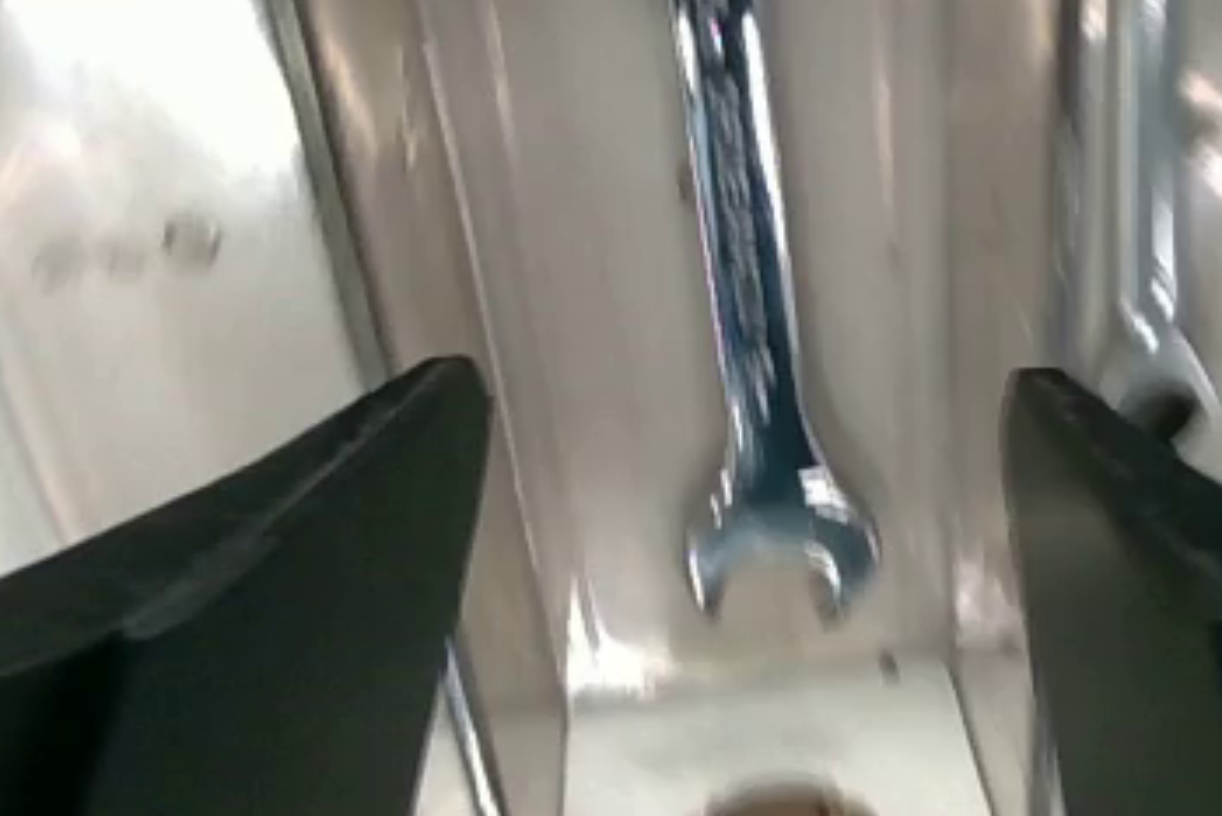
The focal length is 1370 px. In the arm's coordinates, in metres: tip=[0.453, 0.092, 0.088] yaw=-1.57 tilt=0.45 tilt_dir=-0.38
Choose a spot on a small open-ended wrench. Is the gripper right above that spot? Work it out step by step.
Small open-ended wrench: at (716, 92)
Where the gripper would land: (685, 156)
Offset right in the picture ≈ 0.005 m
Offset up in the picture ≈ 0.010 m
Picture right, in the arm's axes = (cos(yaw), sin(yaw)) = (cos(-1.57), sin(-1.57)) = (0.001, -1.000)
Picture up, in the arm's axes = (-sin(yaw), cos(yaw)) = (1.000, 0.001)
Move = offset right · picture right + offset up · picture up = 0.005 · (0.001, -1.000) + 0.010 · (1.000, 0.001) = (0.010, -0.005) m
New position = tip + move = (0.453, 0.092) + (0.010, -0.005) = (0.463, 0.087) m
Length of the move = √(0.010² + (-0.005)²) = 0.011 m
Lined up (within 0.02 m)? 0.011 < 0.02, so yes
